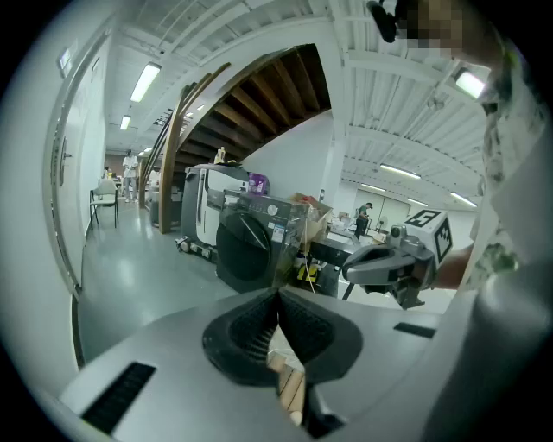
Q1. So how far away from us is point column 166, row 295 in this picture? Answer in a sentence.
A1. I'd estimate 2.5 ft.

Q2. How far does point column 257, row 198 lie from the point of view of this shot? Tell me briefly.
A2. 2.3 ft from the camera.

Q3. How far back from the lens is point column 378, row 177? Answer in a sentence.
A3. That's 13.0 ft.

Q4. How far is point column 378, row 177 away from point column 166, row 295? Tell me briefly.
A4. approx 20.0 ft

